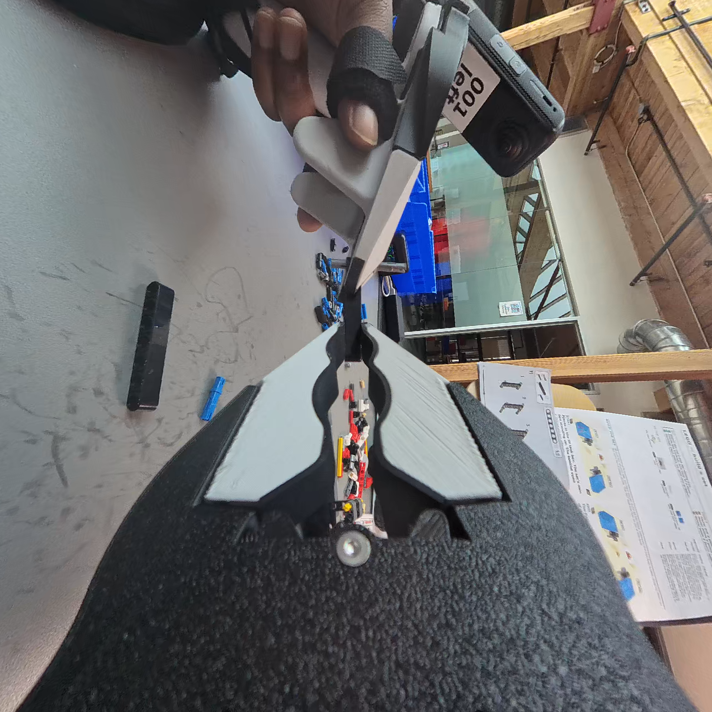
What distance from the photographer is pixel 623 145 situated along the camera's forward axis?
4.187 m

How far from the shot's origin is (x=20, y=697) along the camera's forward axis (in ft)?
0.279

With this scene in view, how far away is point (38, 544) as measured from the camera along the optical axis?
0.300 feet

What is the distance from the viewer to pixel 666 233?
3.504 metres

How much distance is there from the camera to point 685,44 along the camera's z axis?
3149 millimetres

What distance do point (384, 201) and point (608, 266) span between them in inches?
193.93

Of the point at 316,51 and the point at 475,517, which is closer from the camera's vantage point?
the point at 475,517

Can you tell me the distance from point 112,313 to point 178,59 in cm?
14.4

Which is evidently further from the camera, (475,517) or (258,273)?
(258,273)

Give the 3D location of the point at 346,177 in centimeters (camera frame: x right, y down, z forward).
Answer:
(-0.4, -8.4, 14.0)

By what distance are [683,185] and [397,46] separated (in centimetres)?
488.0

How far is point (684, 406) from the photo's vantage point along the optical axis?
2.452m

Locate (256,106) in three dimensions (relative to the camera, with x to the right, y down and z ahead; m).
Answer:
(-0.074, -0.186, 0.223)

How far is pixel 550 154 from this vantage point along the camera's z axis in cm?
453.4

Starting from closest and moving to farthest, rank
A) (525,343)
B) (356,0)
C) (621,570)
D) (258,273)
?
(356,0) < (258,273) < (621,570) < (525,343)

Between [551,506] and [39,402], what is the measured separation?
0.476 feet

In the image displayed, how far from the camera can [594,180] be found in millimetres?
4259

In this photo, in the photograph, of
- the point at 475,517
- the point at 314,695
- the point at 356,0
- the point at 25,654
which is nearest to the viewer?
the point at 314,695

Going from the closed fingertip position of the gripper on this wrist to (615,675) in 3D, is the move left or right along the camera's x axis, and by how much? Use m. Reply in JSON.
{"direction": "right", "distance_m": 0.034}

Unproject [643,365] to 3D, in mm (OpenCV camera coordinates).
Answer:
(2165, 68, 2246)

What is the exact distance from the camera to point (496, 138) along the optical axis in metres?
0.199

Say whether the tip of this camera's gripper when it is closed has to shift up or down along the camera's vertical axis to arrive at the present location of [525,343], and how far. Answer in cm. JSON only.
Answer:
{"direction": "up", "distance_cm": 17.1}

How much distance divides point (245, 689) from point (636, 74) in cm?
625.9

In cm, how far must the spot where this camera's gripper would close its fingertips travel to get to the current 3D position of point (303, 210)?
7.9

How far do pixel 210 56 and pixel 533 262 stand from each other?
17.264ft

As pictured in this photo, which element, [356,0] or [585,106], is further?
[585,106]

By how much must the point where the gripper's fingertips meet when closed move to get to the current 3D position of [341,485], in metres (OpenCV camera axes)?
(-0.016, 0.158, 0.178)
